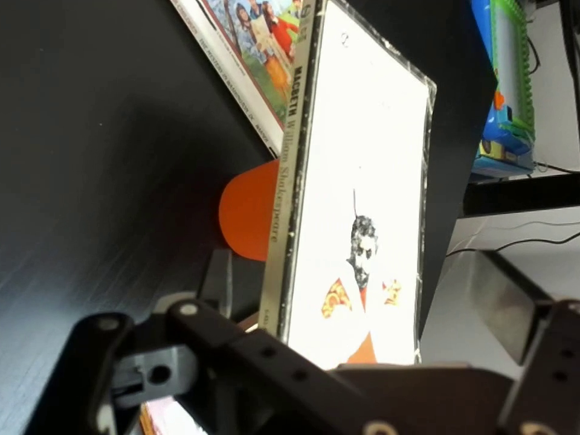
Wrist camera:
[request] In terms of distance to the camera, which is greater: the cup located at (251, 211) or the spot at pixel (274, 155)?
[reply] the spot at pixel (274, 155)
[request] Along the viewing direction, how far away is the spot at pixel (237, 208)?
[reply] 264 millimetres
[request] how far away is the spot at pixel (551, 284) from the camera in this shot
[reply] 965 millimetres
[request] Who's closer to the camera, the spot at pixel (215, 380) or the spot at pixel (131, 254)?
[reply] the spot at pixel (215, 380)
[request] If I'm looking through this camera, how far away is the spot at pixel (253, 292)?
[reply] 296 millimetres
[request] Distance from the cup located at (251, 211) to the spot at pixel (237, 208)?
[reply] 14 millimetres
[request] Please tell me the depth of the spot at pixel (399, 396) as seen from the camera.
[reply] 88 millimetres
